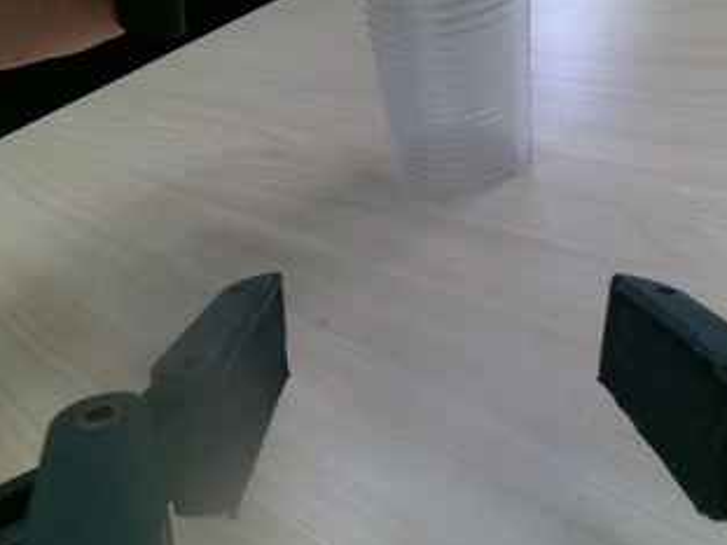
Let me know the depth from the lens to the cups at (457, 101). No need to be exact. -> The depth is 21 centimetres.
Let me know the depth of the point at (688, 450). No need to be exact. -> The depth is 7 centimetres.
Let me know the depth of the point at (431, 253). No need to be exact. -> The depth is 21 centimetres.
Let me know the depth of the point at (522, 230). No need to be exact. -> The depth is 21 centimetres.
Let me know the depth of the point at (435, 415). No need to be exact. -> The depth is 16 centimetres.
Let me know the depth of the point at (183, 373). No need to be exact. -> The depth is 7 centimetres.
